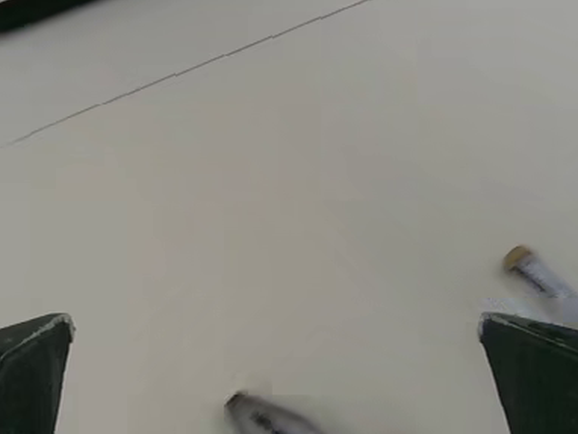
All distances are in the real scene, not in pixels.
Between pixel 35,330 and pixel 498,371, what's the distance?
Estimated: 8 centimeters.

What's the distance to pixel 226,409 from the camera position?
About 24 centimeters from the camera.

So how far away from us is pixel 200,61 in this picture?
I'd say 39 centimeters.

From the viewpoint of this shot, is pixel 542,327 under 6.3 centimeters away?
no

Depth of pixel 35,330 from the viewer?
Close to 8 centimeters.

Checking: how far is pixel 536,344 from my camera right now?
Roughly 9 centimeters.

